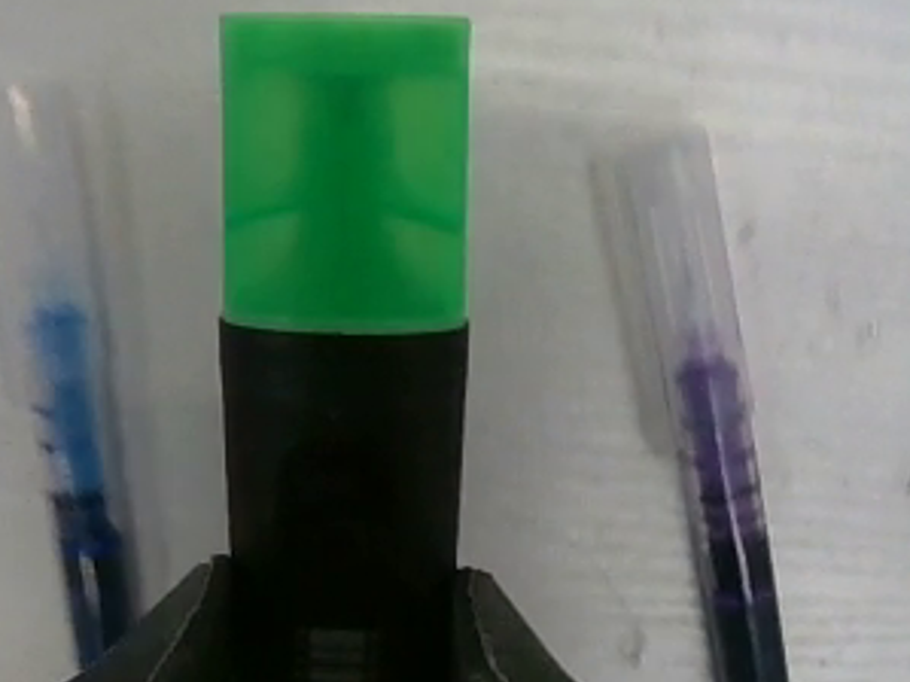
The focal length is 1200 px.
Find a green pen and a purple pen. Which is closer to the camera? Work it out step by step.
Green pen: pixel (345, 336), depth ≈ 12.5 cm
Purple pen: pixel (671, 199), depth ≈ 16.5 cm
Comparison: 12.5 < 16.5
Closer: green pen
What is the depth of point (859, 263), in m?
0.17
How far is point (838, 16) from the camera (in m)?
0.16
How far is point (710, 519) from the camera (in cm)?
17.1
